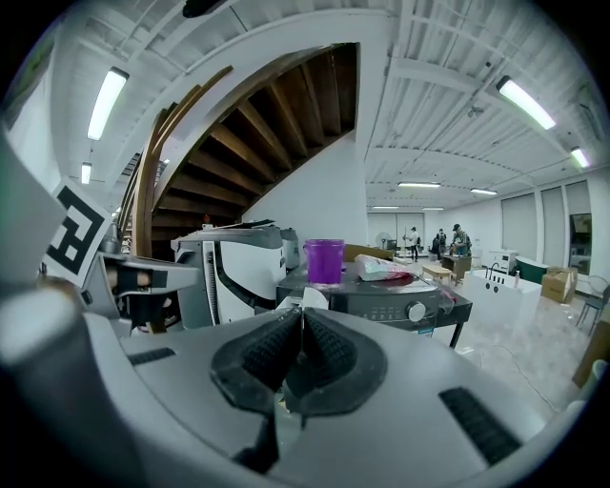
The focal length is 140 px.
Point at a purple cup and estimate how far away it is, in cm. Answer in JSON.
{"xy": [326, 259], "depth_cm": 52.0}
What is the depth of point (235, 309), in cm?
66.1
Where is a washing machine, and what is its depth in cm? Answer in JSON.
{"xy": [381, 298], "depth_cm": 39.8}
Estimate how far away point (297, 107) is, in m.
1.067
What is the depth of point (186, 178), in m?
1.042
